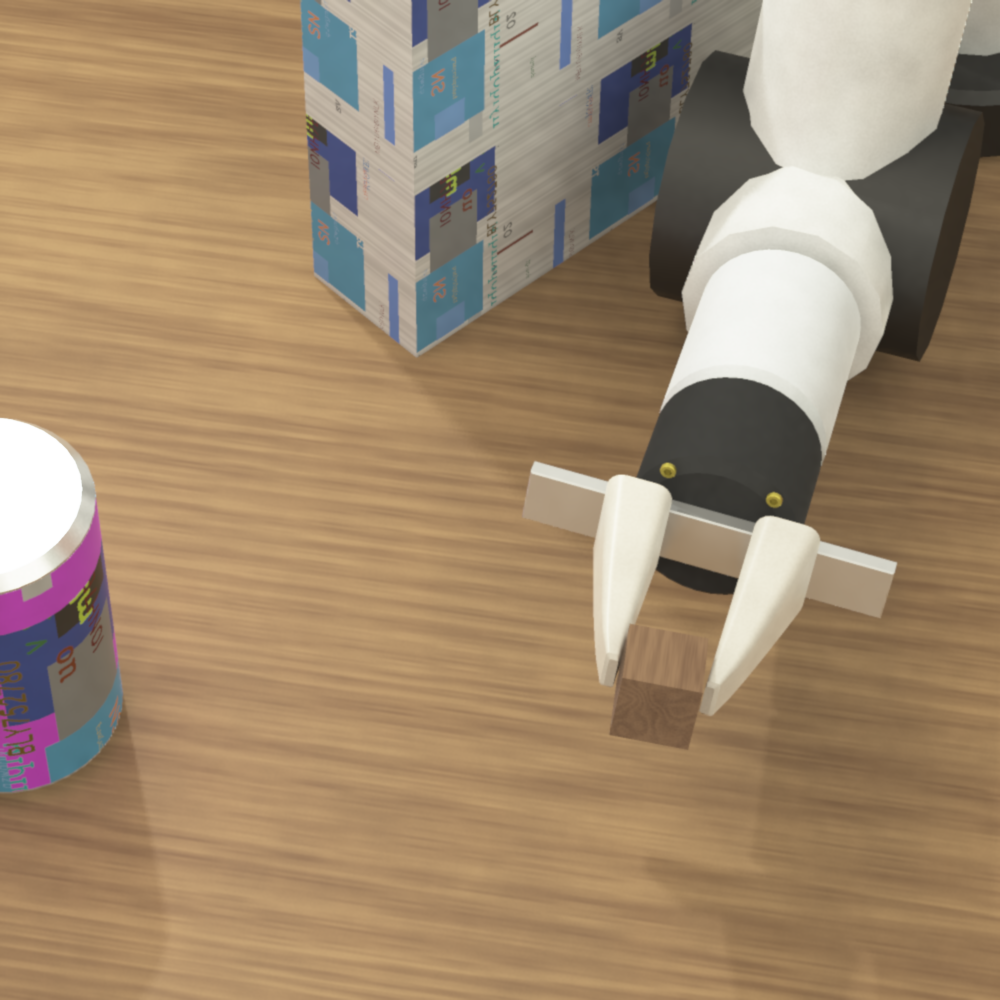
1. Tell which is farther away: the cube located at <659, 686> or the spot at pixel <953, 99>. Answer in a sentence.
The spot at pixel <953, 99> is more distant.
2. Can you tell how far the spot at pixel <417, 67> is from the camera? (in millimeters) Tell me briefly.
Somewhere near 1032 millimeters.
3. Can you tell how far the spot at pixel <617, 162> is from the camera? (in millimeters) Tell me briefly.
About 1157 millimeters from the camera.
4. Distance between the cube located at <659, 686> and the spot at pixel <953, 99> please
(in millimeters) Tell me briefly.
~389 millimeters
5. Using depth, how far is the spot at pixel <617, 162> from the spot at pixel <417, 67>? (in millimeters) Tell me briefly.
Around 146 millimeters.
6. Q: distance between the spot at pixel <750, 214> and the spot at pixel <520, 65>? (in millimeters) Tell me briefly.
Approximately 100 millimeters.
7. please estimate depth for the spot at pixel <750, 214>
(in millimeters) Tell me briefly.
Roughly 1044 millimeters.
